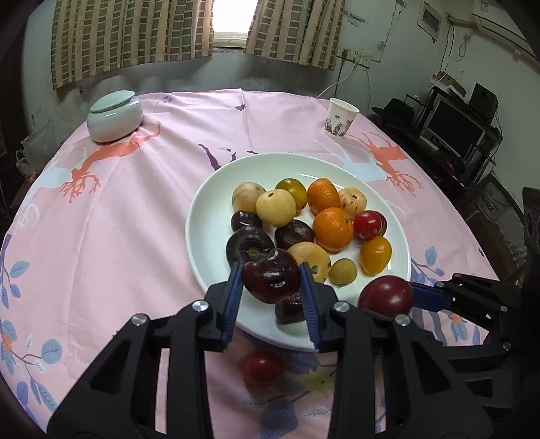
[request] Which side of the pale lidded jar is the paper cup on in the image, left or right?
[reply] Right
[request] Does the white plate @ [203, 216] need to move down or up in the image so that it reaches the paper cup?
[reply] Up
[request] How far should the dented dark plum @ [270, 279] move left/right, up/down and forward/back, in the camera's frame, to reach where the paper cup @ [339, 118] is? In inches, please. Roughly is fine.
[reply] 6 in right, then 10 in up, then 12 in forward
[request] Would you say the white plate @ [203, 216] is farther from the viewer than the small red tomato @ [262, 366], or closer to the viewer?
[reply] Farther
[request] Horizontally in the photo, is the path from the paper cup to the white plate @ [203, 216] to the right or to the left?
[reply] Left
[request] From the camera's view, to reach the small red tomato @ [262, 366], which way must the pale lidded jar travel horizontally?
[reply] Right
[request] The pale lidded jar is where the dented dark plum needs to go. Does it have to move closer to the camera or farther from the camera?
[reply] Farther
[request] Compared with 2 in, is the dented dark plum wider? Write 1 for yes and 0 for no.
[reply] 0
